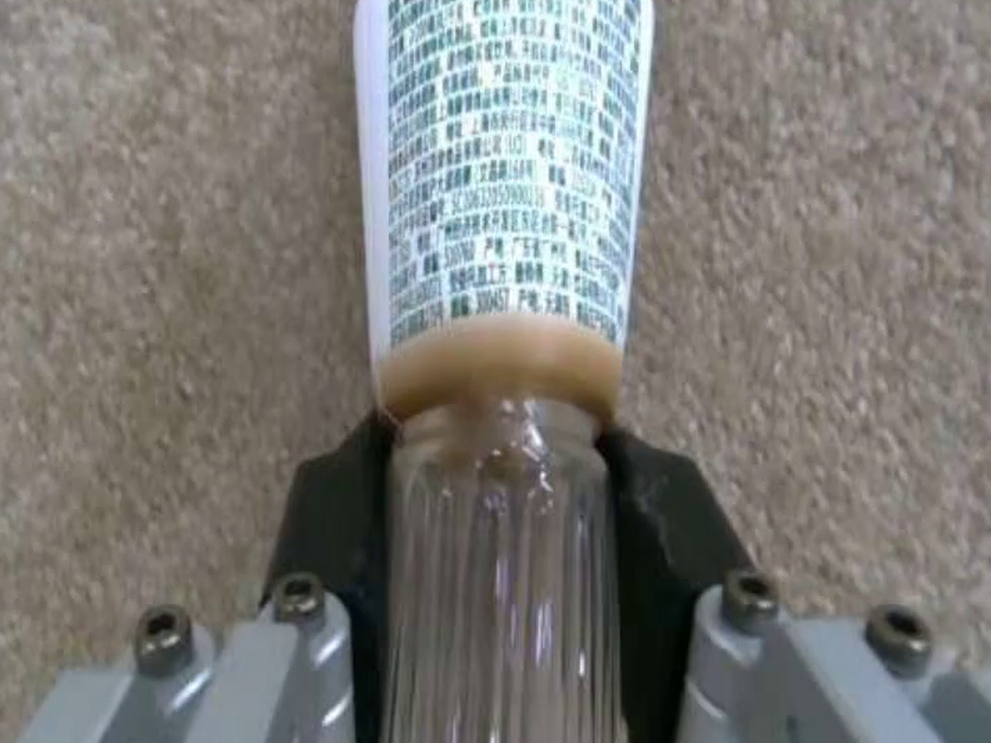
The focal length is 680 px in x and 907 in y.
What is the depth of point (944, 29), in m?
0.17
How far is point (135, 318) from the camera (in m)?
0.18
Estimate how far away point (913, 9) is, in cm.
17.3
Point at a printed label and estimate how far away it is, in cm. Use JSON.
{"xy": [503, 68], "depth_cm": 11.2}
